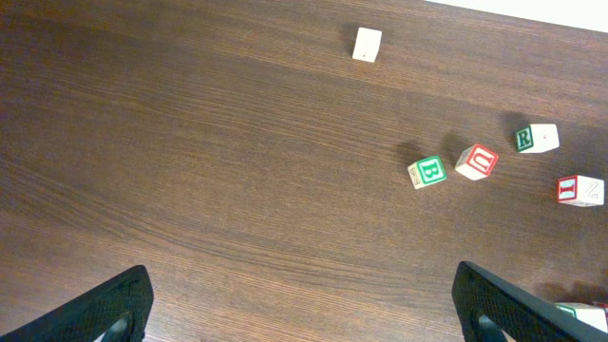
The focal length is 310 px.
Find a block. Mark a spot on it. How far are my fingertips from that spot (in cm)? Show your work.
Where the fingertips would meet: at (301, 280), depth ≈ 9.5 cm
Block: at (478, 160), depth ≈ 36.9 cm
Forward = object depth − fingertip depth = 36.9 − 9.5 = 27.4 cm
Right of the fingertips ≈ 21.0 cm
Down from the fingertips ≈ -4.8 cm
Distance = √(forward² + right² + down²) = √(27.4² + 21.0² + (-4.8)²) = 34.9 cm
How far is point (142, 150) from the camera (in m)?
0.409
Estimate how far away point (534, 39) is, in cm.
43.8
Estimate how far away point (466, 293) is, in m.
0.089
